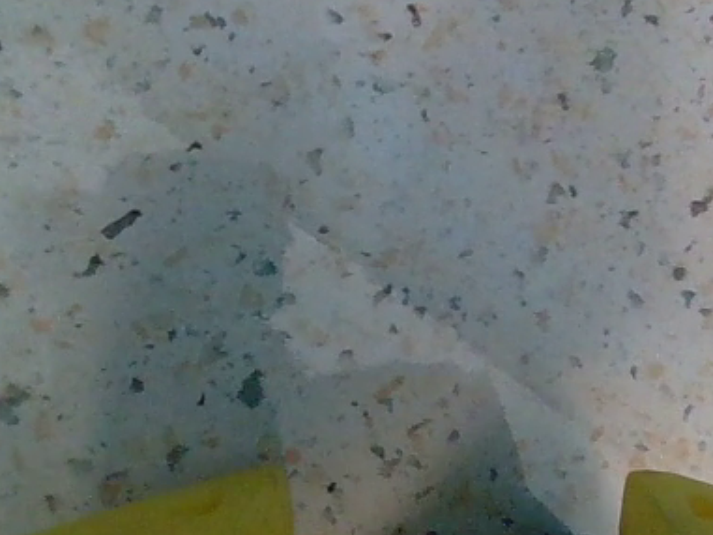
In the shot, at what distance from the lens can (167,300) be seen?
0.09 meters

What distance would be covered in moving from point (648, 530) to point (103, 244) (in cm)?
7.2

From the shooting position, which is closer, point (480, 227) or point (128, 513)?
point (128, 513)

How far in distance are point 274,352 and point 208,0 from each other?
4.5 cm

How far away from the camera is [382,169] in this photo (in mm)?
99

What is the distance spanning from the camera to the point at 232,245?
3.74 inches

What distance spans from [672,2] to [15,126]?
0.309 ft

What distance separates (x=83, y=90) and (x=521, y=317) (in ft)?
0.21

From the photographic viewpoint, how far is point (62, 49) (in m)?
0.09

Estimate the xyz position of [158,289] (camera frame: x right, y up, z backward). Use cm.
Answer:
(-2.4, -0.3, -9.3)

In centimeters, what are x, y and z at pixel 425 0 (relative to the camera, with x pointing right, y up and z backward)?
(1.0, 3.7, -9.9)

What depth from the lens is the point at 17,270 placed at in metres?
0.09

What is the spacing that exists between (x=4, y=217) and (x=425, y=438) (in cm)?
6.0

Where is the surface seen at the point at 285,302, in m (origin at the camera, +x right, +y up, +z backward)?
(-0.009, -0.004, -0.097)

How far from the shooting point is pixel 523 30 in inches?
4.04

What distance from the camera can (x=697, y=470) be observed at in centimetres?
11.2

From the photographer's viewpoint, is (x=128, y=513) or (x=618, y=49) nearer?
(x=128, y=513)

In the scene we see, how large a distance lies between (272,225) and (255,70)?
20mm

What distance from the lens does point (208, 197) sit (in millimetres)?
94

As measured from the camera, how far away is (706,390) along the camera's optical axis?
112mm
